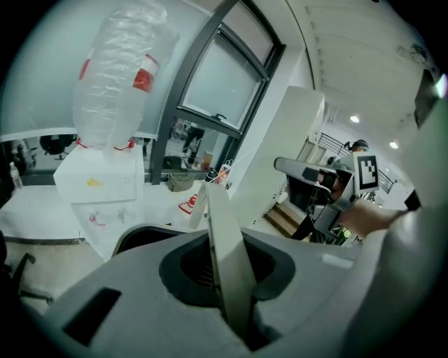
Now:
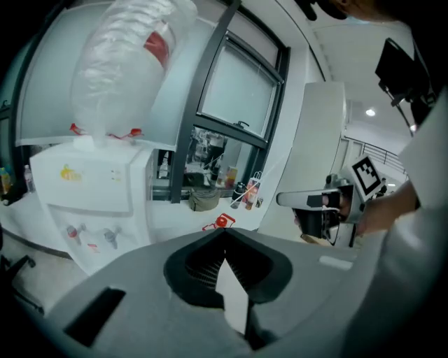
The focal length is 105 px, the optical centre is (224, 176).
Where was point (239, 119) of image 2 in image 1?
[217, 112]
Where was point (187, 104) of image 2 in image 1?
[169, 98]
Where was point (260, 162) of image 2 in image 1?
[233, 151]
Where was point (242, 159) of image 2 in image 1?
[218, 146]
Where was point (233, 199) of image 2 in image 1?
[206, 181]
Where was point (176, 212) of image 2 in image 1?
[156, 192]
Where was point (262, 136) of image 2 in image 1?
[237, 128]
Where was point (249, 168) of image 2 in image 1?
[223, 154]
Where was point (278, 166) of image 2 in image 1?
[248, 156]
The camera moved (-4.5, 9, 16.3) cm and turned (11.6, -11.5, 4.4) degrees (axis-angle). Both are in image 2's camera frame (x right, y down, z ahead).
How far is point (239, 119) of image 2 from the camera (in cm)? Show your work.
In image 1: (217, 112)
Lens distortion: too large to triangulate
Depth by eye ≈ 92.8 cm
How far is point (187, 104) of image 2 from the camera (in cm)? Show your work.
In image 1: (169, 98)
Lens distortion: too large to triangulate
Depth by eye ≈ 59.2 cm
